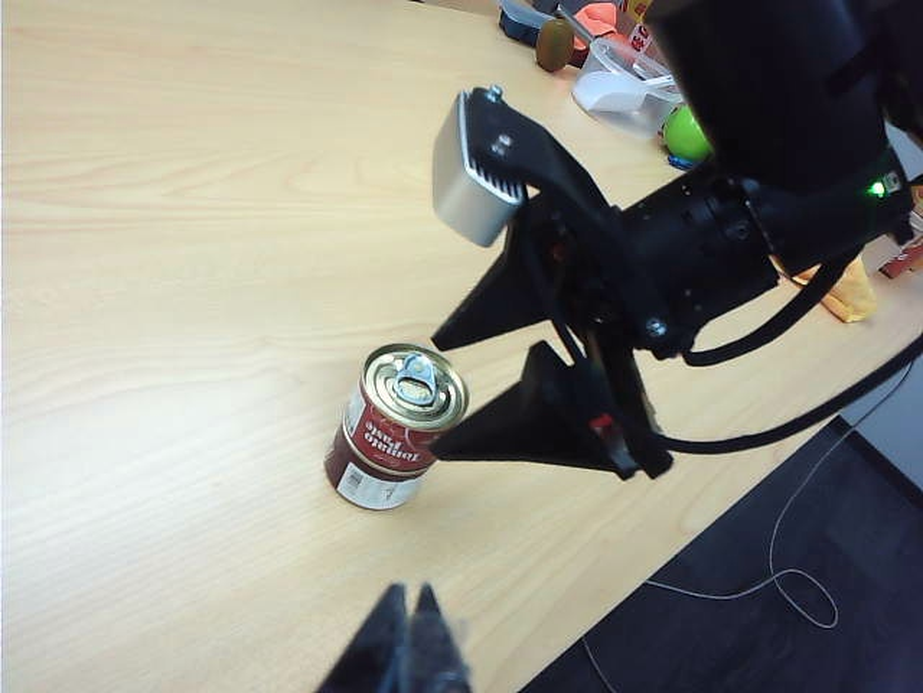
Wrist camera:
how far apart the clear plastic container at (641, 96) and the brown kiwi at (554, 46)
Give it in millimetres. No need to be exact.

159

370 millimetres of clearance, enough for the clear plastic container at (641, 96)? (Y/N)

Y

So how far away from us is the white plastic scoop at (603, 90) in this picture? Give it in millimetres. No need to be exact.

954

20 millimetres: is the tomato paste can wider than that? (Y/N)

Y

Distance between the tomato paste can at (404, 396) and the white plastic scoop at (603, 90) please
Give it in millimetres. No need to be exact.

786

